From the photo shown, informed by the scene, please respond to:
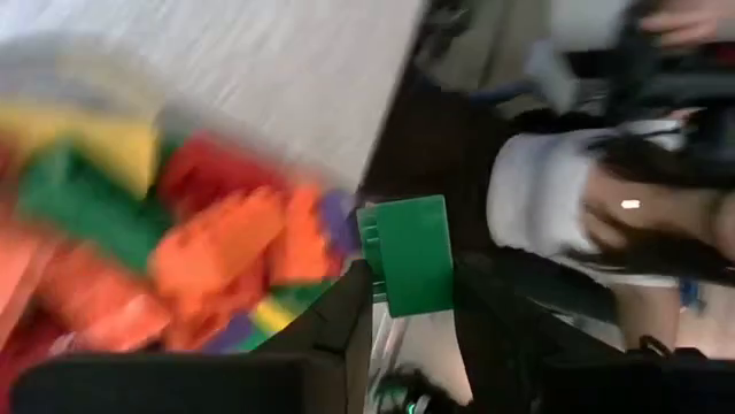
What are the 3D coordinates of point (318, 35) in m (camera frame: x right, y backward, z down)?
(-0.044, -0.311, -0.147)

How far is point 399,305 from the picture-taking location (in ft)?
0.331

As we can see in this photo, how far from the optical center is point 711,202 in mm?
607

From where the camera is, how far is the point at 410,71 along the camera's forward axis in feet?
1.362

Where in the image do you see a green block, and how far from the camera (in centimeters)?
(415,253), 10.1 centimeters

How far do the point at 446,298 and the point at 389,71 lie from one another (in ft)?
1.098

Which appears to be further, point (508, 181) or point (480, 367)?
point (508, 181)

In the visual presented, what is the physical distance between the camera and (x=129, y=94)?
8.60 inches

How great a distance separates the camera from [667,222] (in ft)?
2.087

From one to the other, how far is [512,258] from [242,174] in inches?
31.68

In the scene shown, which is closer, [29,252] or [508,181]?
[29,252]

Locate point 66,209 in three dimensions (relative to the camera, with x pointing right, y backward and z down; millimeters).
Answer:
(-118, -142, 0)

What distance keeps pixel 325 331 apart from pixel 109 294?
160mm

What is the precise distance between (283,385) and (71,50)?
240 mm

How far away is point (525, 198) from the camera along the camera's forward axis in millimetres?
763

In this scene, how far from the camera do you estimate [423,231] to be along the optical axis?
0.330 ft

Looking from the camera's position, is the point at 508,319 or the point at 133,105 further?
the point at 133,105

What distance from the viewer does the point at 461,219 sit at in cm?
86.5
